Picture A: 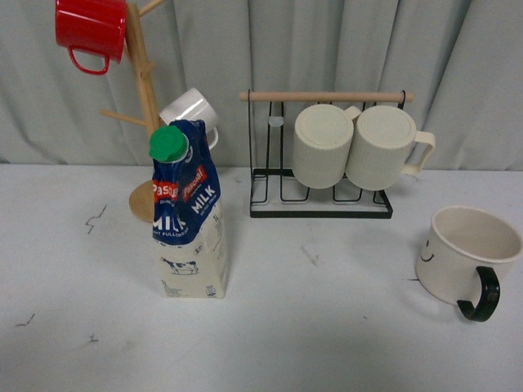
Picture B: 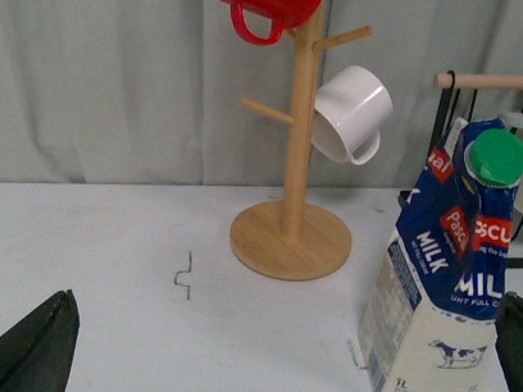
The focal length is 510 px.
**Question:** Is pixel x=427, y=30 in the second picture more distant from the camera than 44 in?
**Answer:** no

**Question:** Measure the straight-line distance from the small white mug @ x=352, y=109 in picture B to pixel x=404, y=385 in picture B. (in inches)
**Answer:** 9.1 in

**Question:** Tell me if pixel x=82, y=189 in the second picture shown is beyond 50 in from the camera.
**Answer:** no

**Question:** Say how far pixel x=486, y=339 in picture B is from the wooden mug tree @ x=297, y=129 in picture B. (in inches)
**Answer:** 8.9 in

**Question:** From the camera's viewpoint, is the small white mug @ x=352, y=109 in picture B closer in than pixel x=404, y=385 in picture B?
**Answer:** no

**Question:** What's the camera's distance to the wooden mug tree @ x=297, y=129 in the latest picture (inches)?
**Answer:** 18.0 in

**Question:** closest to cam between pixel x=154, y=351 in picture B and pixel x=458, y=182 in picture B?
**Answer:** pixel x=458, y=182 in picture B

